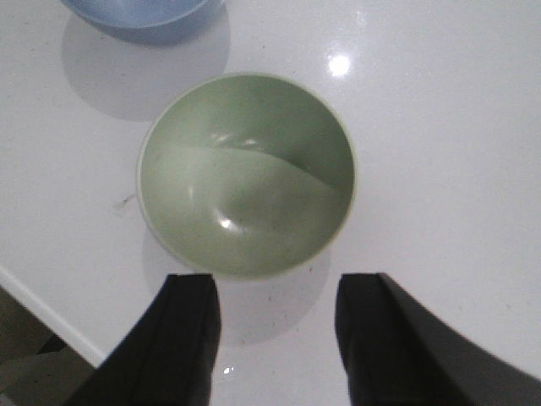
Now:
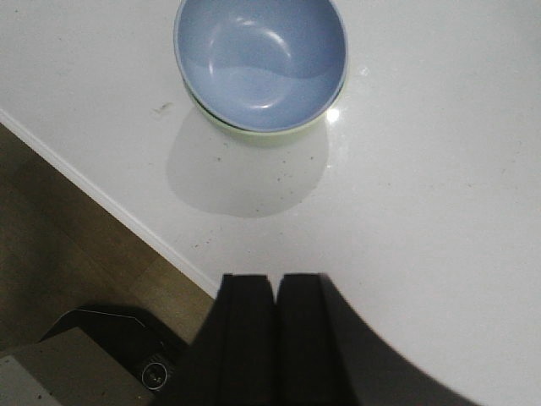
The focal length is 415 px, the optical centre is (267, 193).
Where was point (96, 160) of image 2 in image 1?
[47, 277]
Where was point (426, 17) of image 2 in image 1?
[455, 63]
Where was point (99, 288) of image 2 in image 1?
hidden
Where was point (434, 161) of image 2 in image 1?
[461, 270]
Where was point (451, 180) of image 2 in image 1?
[482, 296]
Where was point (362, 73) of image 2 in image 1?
[372, 147]
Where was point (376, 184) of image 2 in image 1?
hidden
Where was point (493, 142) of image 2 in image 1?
[535, 242]
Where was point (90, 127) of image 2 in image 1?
[37, 232]
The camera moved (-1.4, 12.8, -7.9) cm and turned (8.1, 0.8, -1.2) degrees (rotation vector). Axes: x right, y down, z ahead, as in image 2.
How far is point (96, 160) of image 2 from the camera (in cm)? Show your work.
In image 1: (47, 277)
Lens distortion: small
Corrected for the turn = (47, 277) rotated by (-8.1, -0.8, 1.2) degrees = (28, 336)
Disparity in y = 336 - 160 = 176 px
Pixels from centre = 336 - 193 = 143 px
Depth = (focal length * move down - pixels from centre * move ahead) / disparity = (415 * 12.8 - 143 * (-7.9)) / 176 = (5312 - (-1129.7)) / 176 = 6441.7 / 176 = 36.6 cm
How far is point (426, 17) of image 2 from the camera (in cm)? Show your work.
In image 1: (455, 63)
Lens distortion: small
Corrected for the turn = (455, 63) rotated by (-8.1, -0.8, 1.2) degrees = (444, 129)
Disparity in y = 129 - 17 = 112 px
Pixels from centre = 129 - 193 = -64 px
Depth = (focal length * move down - pixels from centre * move ahead) / disparity = (415 * 12.8 - (-64) * (-7.9)) / 112 = (5312 - 505.6) / 112 = 4806.4 / 112 = 42.9 cm
